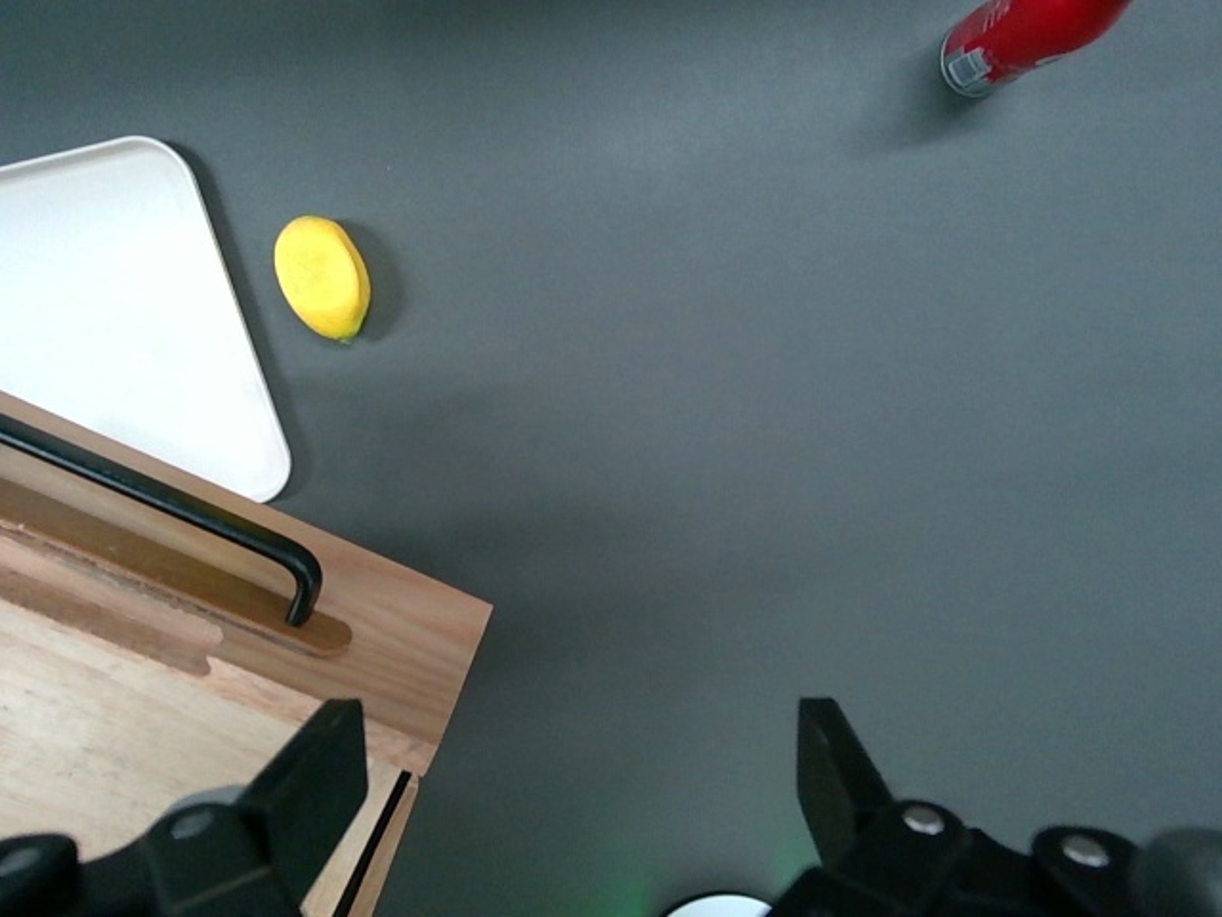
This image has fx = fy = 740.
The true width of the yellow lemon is 0.058 metres.
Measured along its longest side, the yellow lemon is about 0.085 metres.
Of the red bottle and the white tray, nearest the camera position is the red bottle.
